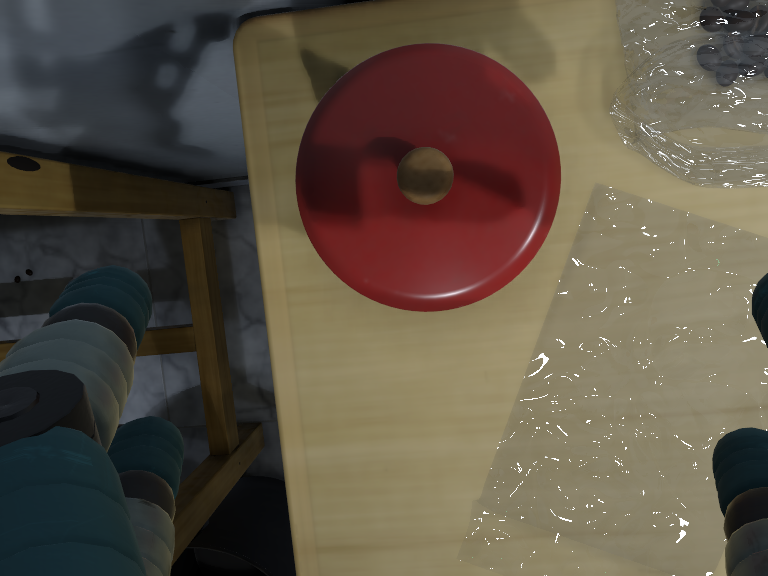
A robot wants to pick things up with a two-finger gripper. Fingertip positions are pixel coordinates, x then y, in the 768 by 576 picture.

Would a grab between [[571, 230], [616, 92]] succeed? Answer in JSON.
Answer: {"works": false, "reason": "misses"}

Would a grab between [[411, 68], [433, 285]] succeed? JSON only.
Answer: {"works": true}

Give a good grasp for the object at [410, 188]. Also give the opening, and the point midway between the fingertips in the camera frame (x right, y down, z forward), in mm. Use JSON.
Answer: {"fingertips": [[358, 191], [491, 164]], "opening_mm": 37, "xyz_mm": [11, -30, 165]}

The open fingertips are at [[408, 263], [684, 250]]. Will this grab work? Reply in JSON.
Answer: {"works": false, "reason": "finger_hits_object"}

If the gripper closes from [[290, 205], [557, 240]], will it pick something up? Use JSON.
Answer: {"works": true}

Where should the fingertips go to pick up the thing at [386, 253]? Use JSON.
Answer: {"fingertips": [[294, 214], [564, 156]]}

